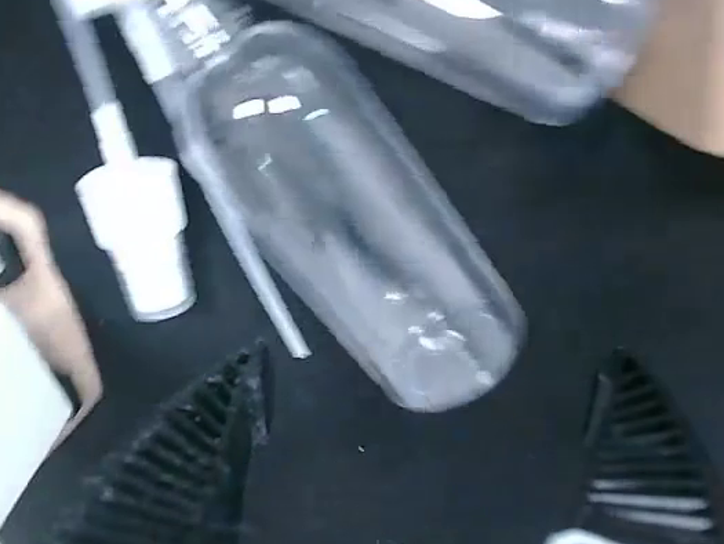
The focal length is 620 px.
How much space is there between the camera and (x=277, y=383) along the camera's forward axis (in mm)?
203

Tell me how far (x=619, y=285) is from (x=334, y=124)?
95mm

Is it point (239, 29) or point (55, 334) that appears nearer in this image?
point (239, 29)

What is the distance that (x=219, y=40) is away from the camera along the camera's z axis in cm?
14.5

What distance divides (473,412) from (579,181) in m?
0.082

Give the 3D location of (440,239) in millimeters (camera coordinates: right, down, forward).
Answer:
(21, -9, 172)

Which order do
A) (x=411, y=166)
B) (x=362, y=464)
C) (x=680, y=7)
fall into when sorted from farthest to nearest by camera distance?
1. (x=362, y=464)
2. (x=411, y=166)
3. (x=680, y=7)

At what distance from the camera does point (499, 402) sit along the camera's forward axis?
8.12 inches

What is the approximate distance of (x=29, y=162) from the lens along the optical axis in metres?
0.167

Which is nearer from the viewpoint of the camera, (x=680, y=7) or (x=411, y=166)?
(x=680, y=7)

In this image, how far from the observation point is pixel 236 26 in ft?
0.479

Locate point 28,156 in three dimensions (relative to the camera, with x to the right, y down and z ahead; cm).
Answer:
(-9.0, -3.1, 16.6)

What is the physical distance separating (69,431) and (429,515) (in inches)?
5.16

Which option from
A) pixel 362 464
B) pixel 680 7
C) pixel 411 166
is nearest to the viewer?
pixel 680 7

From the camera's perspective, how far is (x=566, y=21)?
12.4 cm

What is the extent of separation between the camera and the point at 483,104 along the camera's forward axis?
16.2 cm

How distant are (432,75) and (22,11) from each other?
0.101 m

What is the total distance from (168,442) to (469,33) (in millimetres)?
95

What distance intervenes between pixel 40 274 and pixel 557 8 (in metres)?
0.154

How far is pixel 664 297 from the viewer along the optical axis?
0.187 metres

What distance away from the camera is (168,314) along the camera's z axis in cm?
17.3

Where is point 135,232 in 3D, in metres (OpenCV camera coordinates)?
(-0.057, -0.010, 0.157)

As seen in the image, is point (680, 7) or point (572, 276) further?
point (572, 276)
